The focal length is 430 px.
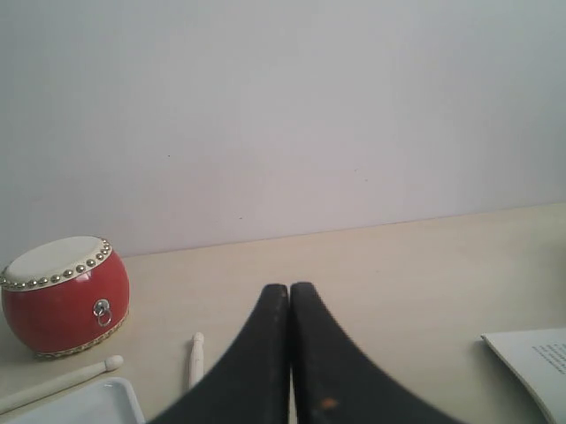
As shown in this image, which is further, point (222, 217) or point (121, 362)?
point (222, 217)

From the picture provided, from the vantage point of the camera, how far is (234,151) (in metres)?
0.660

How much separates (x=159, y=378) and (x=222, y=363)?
0.413 metres

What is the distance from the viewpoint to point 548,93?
62.5 cm

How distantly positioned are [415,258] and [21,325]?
48.0 cm

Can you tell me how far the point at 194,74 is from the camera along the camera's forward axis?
0.617 metres

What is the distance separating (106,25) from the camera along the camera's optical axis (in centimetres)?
59.4

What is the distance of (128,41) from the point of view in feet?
1.974

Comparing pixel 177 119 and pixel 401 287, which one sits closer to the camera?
pixel 401 287

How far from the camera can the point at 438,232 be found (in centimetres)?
64.7

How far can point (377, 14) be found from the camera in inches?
23.12

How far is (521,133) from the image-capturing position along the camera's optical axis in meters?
0.648

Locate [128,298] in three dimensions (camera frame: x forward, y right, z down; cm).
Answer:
(54.9, -19.1, 12.9)

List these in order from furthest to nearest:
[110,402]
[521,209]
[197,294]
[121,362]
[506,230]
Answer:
[521,209], [506,230], [197,294], [121,362], [110,402]

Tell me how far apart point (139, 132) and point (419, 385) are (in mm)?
498

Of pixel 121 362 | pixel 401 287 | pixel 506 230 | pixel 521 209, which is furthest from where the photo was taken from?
pixel 521 209

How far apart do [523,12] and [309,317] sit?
642mm

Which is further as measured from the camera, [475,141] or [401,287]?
[475,141]

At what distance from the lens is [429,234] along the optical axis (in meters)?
0.645

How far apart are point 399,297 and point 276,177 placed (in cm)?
26.4

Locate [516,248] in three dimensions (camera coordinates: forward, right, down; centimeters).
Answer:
(57.6, 30.8, 7.0)

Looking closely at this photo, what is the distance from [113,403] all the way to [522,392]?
1.194 feet

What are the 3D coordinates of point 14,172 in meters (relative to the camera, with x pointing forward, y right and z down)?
(0.676, -0.410, -0.035)
